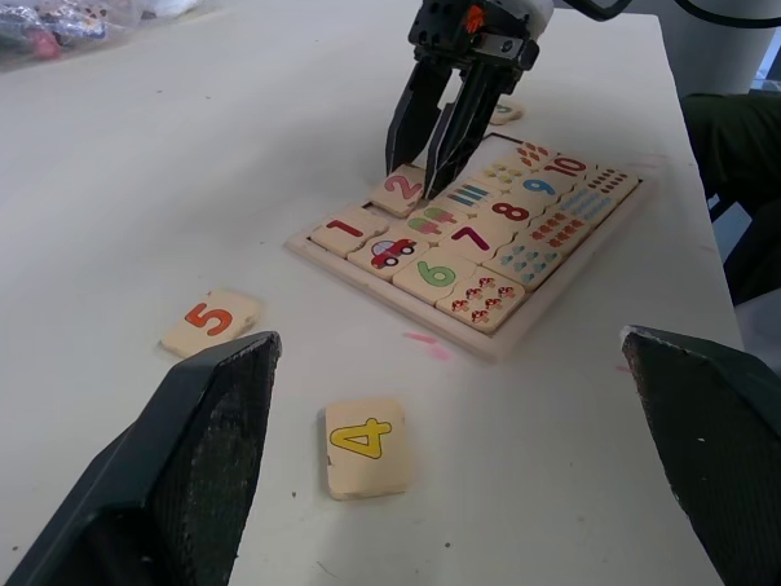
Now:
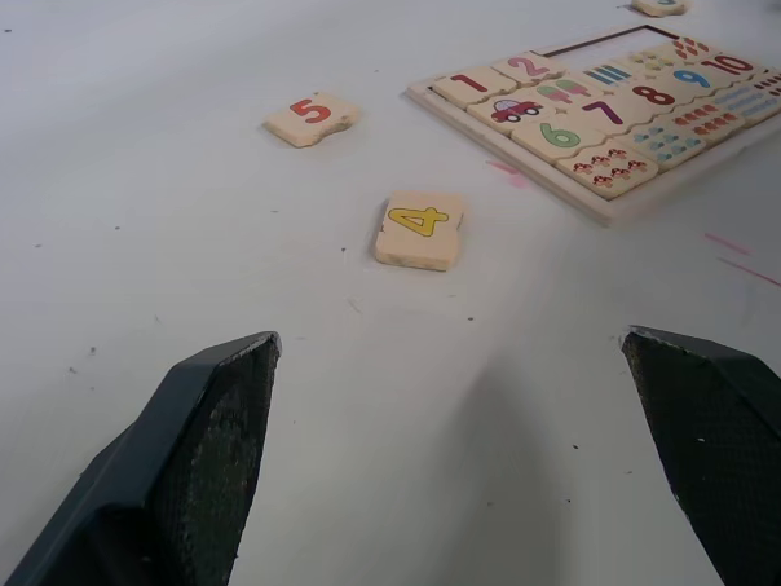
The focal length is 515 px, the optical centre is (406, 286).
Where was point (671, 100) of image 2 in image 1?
[526, 213]
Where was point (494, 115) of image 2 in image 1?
[374, 261]
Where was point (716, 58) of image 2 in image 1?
[556, 161]
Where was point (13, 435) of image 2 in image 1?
out of view
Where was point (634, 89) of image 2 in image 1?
[493, 208]
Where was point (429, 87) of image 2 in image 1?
[308, 238]
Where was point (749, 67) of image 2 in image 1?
[582, 167]
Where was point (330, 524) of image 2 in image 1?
out of view
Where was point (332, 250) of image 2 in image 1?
hidden
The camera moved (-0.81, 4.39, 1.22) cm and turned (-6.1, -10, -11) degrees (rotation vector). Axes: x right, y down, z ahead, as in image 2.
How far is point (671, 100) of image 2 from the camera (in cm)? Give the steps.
In image 1: (526, 213)
Lens distortion: small
Without the rotation = (526, 213) rotated by (6.1, 10, 11) degrees = (647, 185)
Parallax in y = 185 - 100 = 85 px
Pixels from centre = 185 - 286 = -101 px
Depth = (focal length · move down - pixels from centre · move ahead) / parallax = (515 · 4.39 - (-101) · 1.22) / 85 = (2260.85 - (-123.22)) / 85 = 2384.07 / 85 = 28.0 cm
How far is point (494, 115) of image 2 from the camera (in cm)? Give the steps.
In image 1: (374, 261)
Lens distortion: small
Without the rotation = (374, 261) rotated by (6.1, 10, 11) degrees = (475, 208)
Parallax in y = 208 - 115 = 93 px
Pixels from centre = 208 - 286 = -78 px
Depth = (focal length · move down - pixels from centre · move ahead) / parallax = (515 · 4.39 - (-78) · 1.22) / 93 = (2260.85 - (-95.16)) / 93 = 2356.01 / 93 = 25.3 cm
